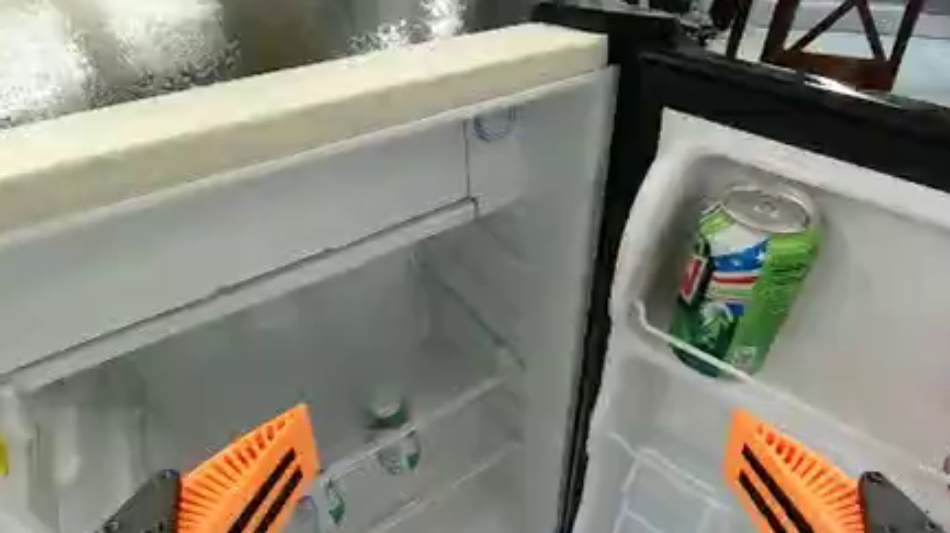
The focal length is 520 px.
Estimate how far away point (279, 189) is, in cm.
31.6
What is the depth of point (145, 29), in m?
0.324
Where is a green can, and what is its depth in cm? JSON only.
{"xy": [760, 235], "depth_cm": 27.4}
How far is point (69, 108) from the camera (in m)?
0.237
